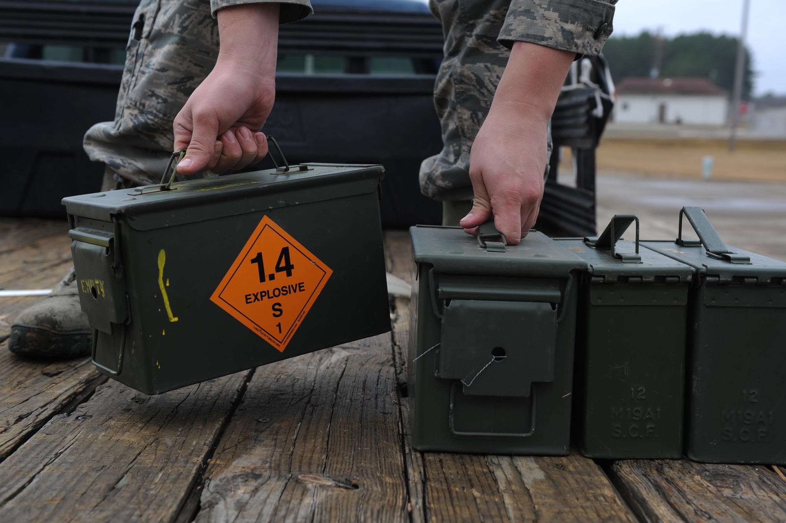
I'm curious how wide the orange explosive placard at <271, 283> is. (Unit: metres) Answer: ~0.097 metres.
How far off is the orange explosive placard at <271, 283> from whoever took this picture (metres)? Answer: ~1.094 metres.
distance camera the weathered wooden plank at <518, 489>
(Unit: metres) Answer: ~0.960 metres.
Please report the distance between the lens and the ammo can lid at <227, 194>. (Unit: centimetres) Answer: ~104.9 centimetres.
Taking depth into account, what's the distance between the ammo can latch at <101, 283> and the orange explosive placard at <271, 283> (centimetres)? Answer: ~16.8 centimetres.
